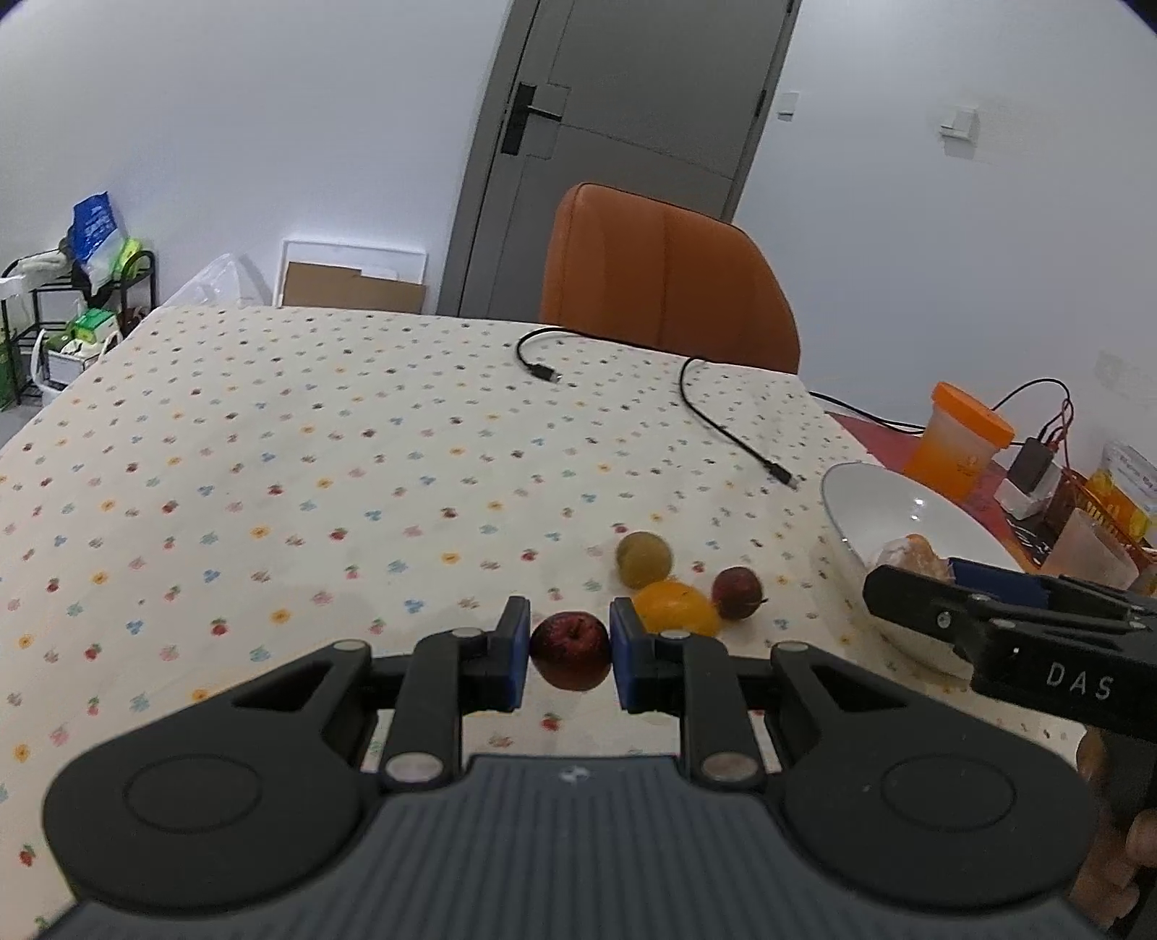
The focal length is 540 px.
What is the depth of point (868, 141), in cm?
99.1
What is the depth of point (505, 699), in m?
0.10
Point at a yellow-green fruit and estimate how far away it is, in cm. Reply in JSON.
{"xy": [641, 556], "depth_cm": 23.7}
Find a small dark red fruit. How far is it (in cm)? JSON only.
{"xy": [568, 644], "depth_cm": 12.7}
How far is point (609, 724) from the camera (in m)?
0.18
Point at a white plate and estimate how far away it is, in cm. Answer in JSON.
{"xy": [873, 504], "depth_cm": 34.3}
